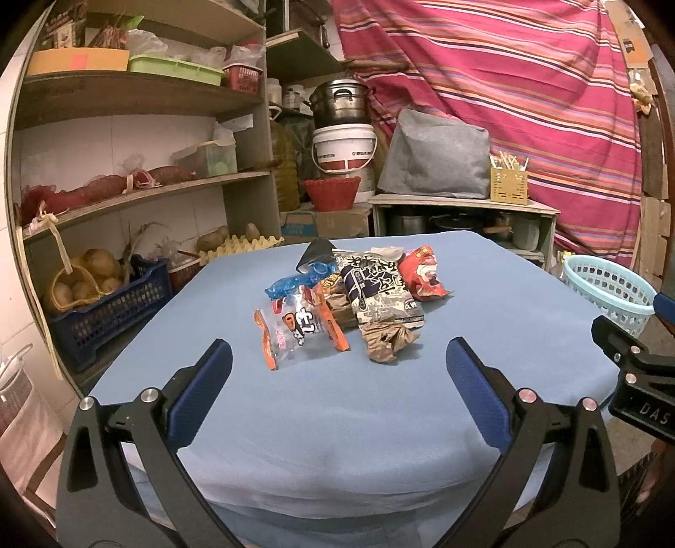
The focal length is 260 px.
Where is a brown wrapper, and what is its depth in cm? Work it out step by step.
Position in the image: (385, 339)
Edges: (390, 321), (390, 362)
Span in the image = 362 - 321 = 41 px
Actual span ≈ 4.0 cm
Depth = focal length × actual span / span in the image = 260 × 4.0 / 41 = 25.4 cm
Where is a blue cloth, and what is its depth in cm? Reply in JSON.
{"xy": [352, 438], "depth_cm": 17.1}
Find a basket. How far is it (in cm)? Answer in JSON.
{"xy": [146, 286], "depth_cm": 48.1}
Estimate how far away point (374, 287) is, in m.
0.307
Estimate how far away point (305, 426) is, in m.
0.185
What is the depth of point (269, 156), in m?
0.885
